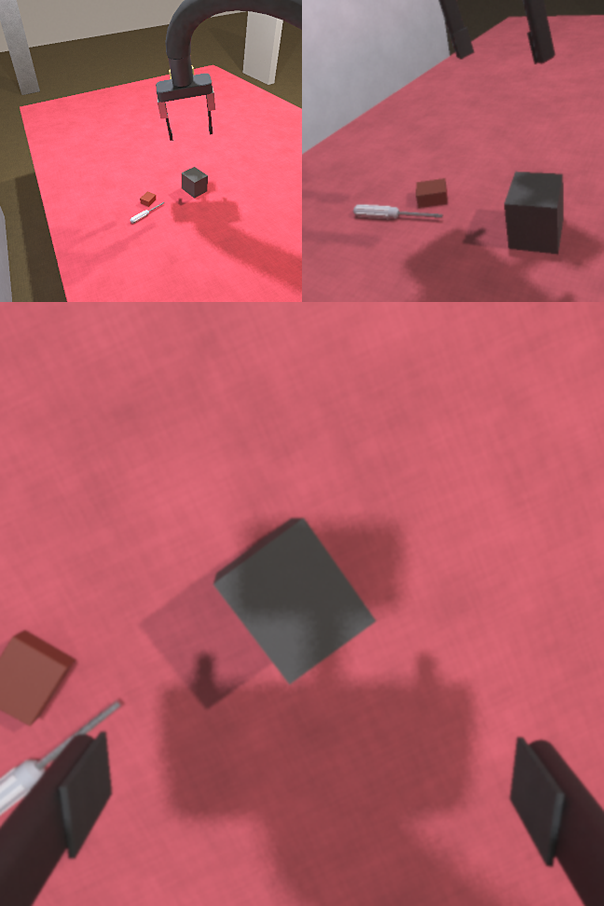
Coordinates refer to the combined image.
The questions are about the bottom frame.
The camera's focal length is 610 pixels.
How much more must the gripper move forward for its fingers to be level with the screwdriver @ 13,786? 15.0 centimetres
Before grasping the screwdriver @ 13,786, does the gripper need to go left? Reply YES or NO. YES
